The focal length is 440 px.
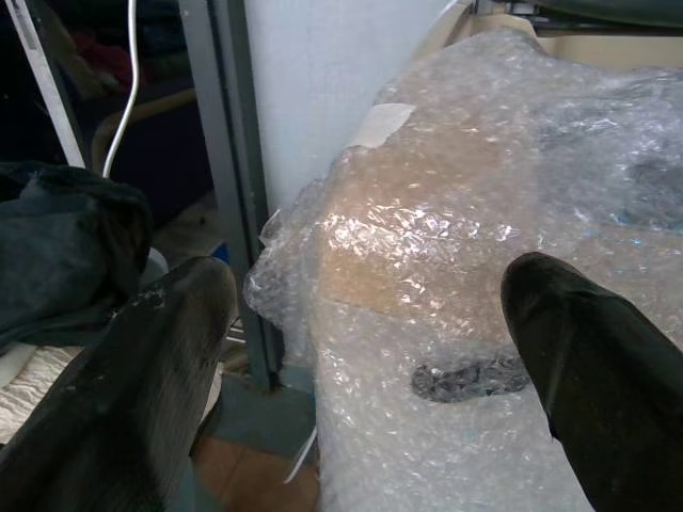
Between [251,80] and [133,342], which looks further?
[251,80]

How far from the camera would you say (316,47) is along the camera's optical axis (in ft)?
2.272

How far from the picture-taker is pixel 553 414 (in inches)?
3.25

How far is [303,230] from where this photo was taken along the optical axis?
8.79 inches

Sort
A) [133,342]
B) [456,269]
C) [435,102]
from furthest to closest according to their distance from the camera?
1. [435,102]
2. [456,269]
3. [133,342]

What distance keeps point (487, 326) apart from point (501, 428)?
0.051m

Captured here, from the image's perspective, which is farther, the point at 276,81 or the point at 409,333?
the point at 276,81

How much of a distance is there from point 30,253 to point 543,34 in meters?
0.473

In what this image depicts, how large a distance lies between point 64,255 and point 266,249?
0.146 meters

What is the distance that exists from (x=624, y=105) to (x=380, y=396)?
0.556 ft

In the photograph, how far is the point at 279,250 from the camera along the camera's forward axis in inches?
9.35

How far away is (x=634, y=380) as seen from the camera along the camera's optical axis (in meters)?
0.061

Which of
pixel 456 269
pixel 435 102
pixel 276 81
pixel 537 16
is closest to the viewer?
pixel 456 269

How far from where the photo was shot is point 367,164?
0.200 metres

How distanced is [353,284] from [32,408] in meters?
0.218

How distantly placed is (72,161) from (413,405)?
1.091 m

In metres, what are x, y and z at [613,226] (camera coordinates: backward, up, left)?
(-0.156, 0.011, -0.097)

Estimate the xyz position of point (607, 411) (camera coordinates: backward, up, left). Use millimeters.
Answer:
(-66, -24, -40)

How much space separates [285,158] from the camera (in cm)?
81.5

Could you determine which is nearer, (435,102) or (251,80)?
(435,102)

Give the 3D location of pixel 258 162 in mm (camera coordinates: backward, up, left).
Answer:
(-820, 176, 163)

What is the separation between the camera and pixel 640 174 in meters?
0.159

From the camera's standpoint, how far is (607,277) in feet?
0.514
